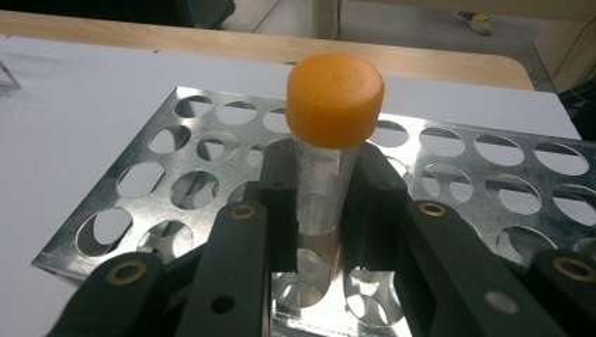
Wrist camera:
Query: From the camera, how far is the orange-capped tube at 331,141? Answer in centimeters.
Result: 6.2 cm.
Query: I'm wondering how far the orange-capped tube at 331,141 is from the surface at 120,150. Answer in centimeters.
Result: 22.6 cm.
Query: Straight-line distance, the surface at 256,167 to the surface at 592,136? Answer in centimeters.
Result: 145.5 cm.
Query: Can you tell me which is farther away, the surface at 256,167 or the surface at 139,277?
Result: The surface at 256,167.
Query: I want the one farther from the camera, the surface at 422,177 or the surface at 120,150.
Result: The surface at 120,150.
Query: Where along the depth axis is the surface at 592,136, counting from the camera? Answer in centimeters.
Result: 109.3 cm.
